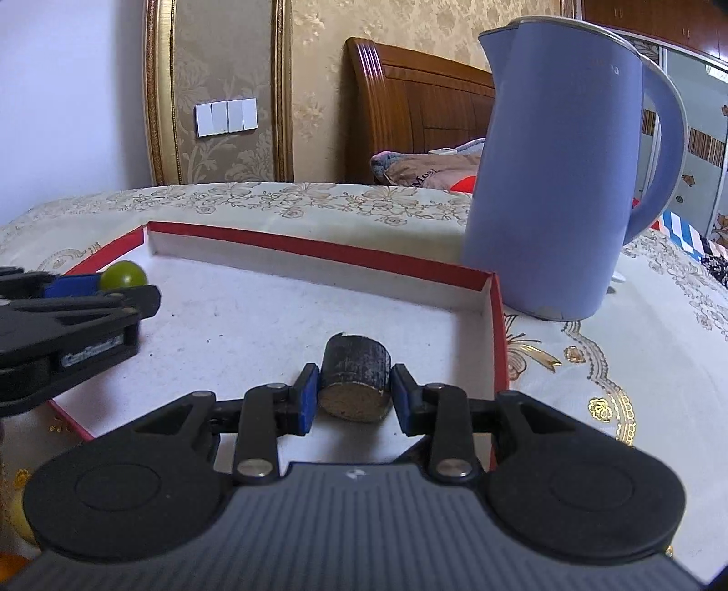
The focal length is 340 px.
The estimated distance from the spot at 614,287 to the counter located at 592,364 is 150 mm.
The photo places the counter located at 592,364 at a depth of 191 mm.
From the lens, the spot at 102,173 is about 698 mm away.
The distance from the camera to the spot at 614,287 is 281 mm.
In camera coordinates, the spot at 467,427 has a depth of 72 mm.
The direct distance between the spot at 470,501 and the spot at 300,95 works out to 1096 mm.
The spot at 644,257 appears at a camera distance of 348 mm.
